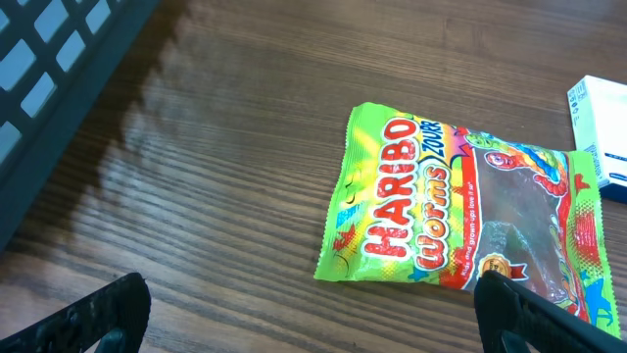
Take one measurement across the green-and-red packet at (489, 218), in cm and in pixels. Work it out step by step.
Physical span ≈ 17.7 cm
Edge pixels: (335, 189), (603, 240)
Span in pixels = sqrt((603 - 335)^2 + (240 - 189)^2) = 273 px
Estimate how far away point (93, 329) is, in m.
0.071
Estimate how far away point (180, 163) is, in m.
0.223
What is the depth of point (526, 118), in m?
0.272
